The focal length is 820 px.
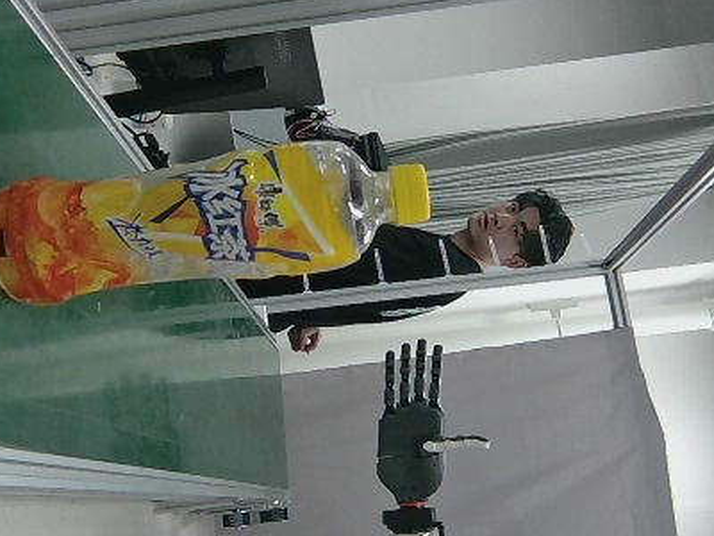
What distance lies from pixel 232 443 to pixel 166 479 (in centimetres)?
32.7

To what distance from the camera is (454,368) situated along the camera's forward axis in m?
1.820

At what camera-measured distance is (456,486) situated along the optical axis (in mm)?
1750

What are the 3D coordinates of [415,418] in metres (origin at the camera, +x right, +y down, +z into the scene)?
(0.099, 0.260, 1.431)

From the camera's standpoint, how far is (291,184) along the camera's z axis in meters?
0.389

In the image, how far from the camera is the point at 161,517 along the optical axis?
1.371 metres

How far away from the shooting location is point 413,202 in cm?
42.7

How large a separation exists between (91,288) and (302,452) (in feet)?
4.680

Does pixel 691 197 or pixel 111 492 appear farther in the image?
pixel 691 197

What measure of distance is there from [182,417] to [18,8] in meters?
0.432

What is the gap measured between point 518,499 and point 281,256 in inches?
57.62

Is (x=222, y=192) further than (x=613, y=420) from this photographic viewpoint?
No

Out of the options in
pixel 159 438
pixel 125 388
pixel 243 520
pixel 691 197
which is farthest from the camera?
pixel 243 520

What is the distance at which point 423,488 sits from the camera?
140.0 cm

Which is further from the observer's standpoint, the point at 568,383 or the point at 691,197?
the point at 568,383

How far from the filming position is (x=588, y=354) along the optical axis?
1.800 metres

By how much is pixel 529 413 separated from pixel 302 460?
495 millimetres

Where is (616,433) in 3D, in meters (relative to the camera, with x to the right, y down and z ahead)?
(0.540, 0.344, 1.751)

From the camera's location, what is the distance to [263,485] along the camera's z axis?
121.0 centimetres

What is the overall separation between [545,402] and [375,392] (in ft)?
1.188

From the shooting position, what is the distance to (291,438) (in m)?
1.810

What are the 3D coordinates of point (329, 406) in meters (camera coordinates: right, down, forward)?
(-0.062, 0.305, 1.819)

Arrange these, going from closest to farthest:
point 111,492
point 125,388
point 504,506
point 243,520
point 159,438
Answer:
point 111,492, point 125,388, point 159,438, point 243,520, point 504,506
